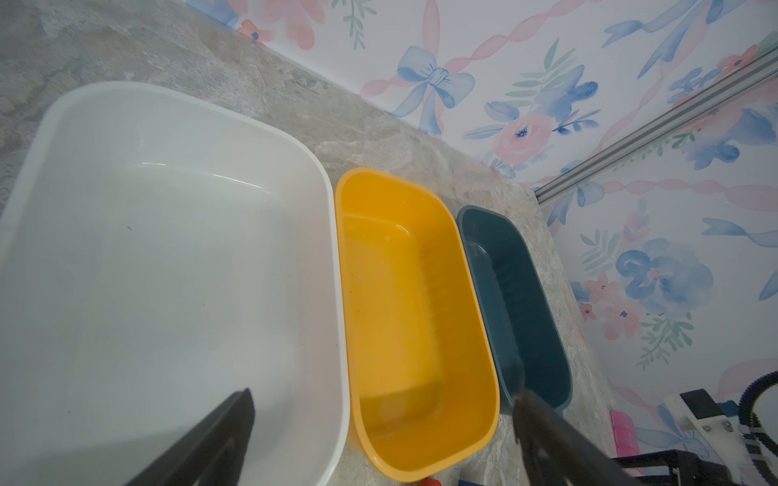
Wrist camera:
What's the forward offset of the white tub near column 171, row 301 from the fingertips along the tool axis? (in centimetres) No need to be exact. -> approximately 10 cm
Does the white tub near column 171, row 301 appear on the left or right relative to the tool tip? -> left
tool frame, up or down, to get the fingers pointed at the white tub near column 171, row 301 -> down
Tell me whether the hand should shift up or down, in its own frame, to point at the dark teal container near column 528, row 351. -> down
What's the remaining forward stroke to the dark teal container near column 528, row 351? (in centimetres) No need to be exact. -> approximately 23 cm
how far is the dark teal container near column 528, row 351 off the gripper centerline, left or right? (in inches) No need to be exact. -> 8 in to the right
